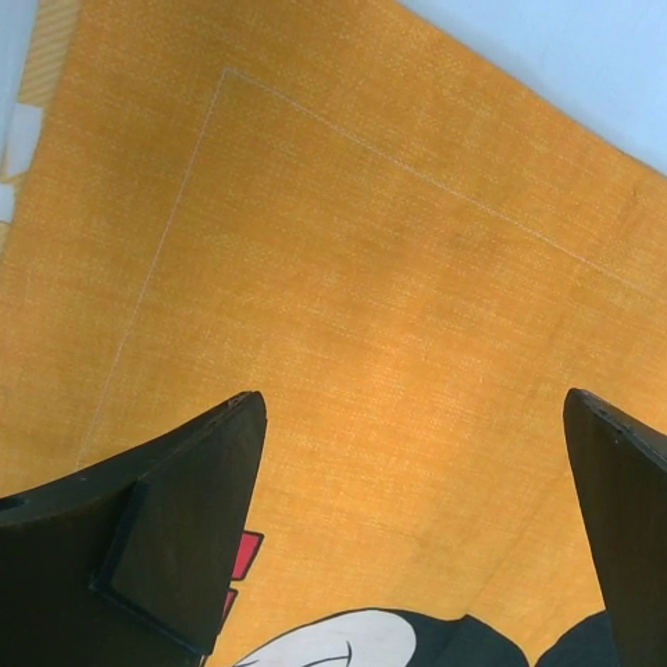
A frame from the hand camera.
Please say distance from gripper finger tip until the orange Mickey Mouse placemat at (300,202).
10.5 cm.

